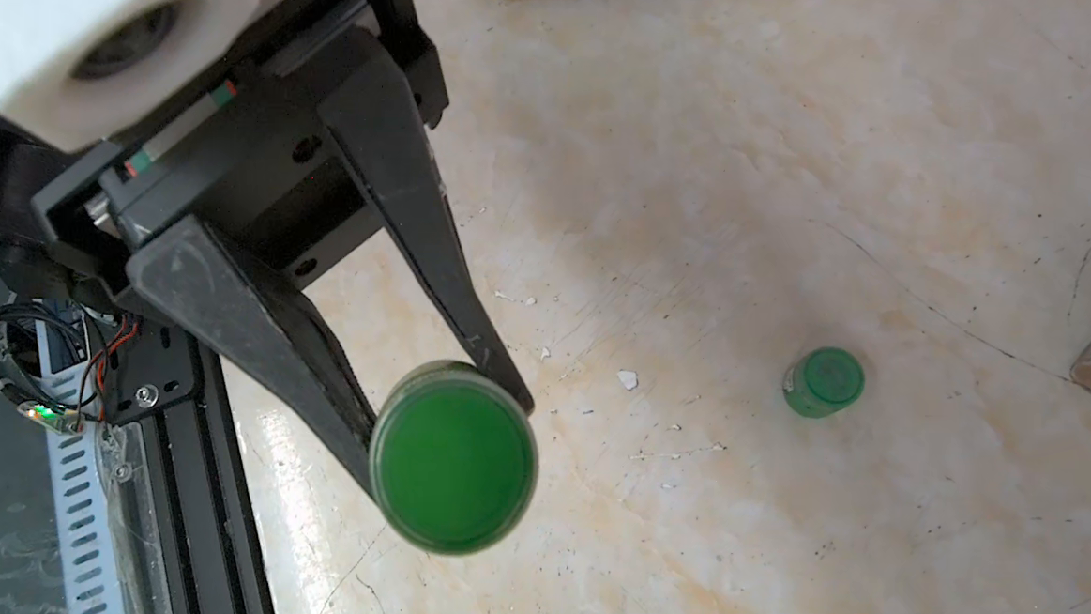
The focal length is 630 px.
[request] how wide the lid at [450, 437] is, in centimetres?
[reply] 3.2 cm
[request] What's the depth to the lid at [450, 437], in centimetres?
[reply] 12.1 cm
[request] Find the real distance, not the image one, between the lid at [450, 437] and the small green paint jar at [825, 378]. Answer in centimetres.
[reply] 31.8 cm
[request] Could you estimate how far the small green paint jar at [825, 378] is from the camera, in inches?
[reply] 14.1 in
